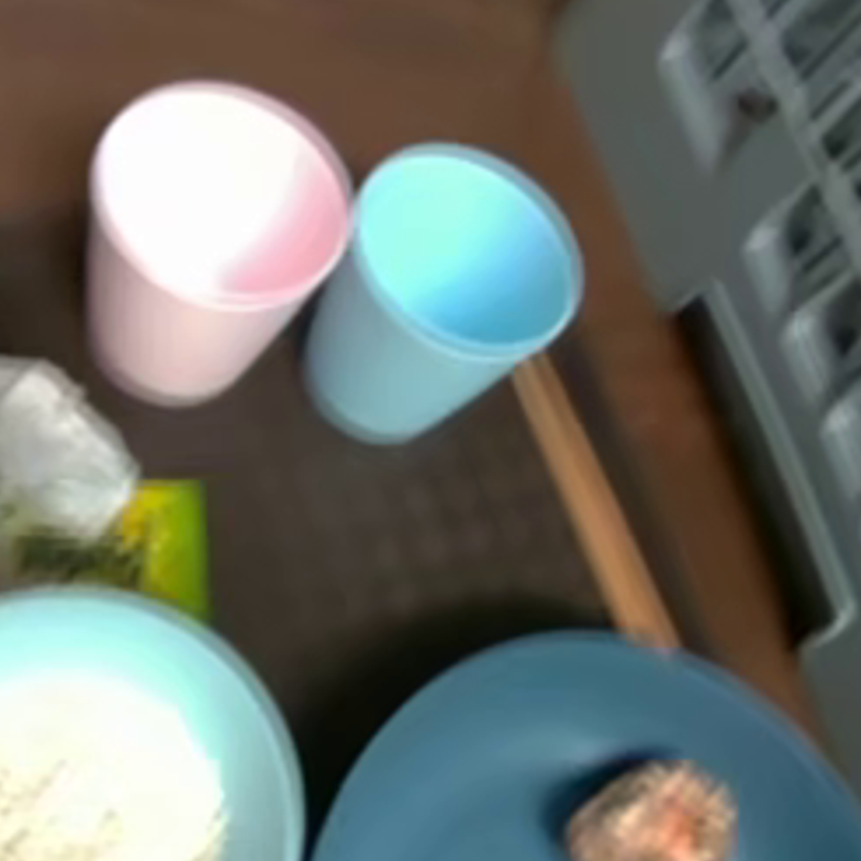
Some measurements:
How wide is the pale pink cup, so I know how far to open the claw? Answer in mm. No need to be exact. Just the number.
74

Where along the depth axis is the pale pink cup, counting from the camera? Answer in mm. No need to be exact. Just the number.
362

